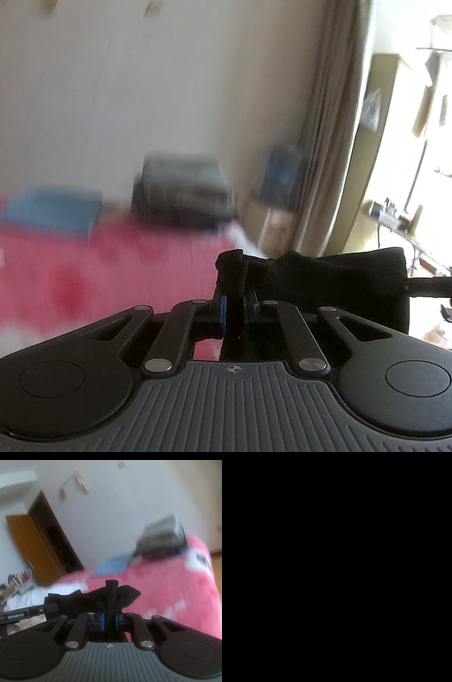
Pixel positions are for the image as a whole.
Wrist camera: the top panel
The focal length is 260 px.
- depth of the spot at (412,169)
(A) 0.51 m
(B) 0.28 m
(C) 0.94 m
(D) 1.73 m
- (D)
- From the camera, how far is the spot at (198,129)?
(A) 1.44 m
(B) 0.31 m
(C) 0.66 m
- (A)
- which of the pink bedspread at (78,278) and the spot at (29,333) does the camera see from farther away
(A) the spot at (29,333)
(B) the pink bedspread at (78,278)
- (B)
